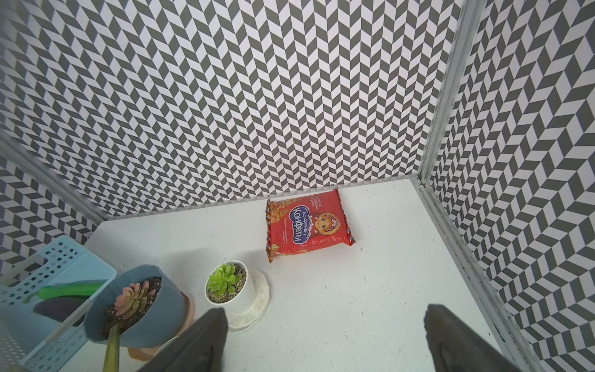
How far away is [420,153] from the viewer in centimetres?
66.4

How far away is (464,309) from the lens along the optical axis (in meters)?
0.44

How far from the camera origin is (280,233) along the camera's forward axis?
0.57 metres

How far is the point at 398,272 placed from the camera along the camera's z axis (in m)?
0.51

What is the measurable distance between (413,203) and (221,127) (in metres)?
0.60

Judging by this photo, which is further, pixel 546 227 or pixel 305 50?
pixel 305 50

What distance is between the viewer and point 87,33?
16.56 inches

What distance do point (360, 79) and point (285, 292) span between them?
517 millimetres

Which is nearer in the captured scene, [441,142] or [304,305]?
[304,305]

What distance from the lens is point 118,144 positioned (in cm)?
58.9

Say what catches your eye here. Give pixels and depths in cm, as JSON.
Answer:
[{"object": "pink succulent", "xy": [132, 298], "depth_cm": 42.3}]

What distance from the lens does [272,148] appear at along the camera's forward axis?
623 millimetres

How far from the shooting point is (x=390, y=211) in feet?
2.08

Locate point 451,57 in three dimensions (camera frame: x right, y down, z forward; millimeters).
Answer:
(329, -293, 479)

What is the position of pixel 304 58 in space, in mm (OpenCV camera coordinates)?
(-9, -285, 472)

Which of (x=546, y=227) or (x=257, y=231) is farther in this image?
(x=257, y=231)

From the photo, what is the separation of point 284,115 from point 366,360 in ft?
1.80

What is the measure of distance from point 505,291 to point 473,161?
0.27 meters
